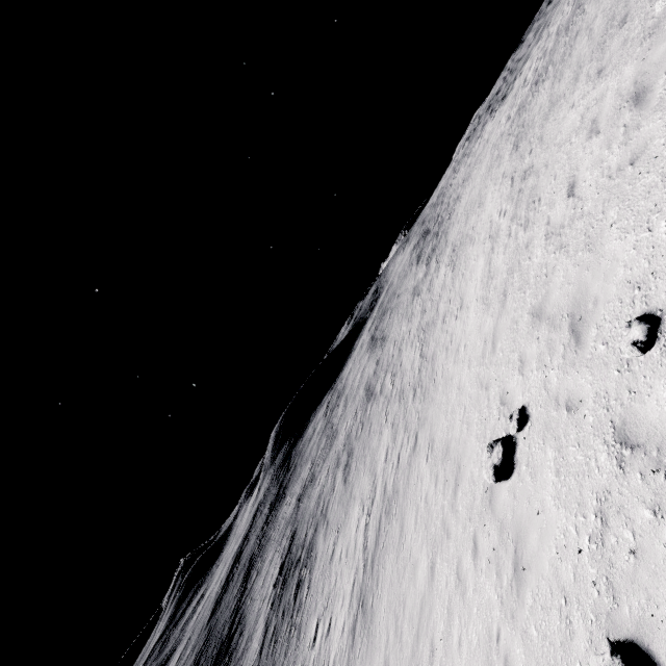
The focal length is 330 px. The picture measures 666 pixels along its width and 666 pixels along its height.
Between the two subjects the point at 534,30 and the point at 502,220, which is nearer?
the point at 502,220

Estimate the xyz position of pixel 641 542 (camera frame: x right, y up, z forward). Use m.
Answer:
(3.29, -2.23, 3.55)

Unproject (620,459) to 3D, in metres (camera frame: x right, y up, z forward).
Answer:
(3.56, -1.56, 4.12)

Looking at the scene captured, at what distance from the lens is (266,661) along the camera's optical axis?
3084 cm

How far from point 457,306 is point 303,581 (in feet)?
96.4

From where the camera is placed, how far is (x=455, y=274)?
1995cm

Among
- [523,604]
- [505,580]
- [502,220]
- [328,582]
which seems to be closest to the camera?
[523,604]

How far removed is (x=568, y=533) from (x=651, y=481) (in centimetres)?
165

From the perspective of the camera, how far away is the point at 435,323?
67.5ft

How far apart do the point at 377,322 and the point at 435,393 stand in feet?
137

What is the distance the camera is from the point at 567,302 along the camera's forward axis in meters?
6.42

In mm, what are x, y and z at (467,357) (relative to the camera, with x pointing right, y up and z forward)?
(4929, -894, 12180)

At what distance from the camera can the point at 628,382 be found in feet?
14.2

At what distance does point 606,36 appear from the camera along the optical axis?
8.76 metres

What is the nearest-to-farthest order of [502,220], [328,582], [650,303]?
[650,303]
[502,220]
[328,582]

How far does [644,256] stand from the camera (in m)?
4.63

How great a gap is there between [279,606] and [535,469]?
39326 millimetres

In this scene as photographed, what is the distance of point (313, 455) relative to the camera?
2112 inches

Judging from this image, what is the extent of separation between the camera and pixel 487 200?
18531 millimetres

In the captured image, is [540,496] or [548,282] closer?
[540,496]

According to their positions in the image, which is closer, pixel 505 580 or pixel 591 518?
pixel 591 518

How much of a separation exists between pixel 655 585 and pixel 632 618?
19.2 inches

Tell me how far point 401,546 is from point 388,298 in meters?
47.2
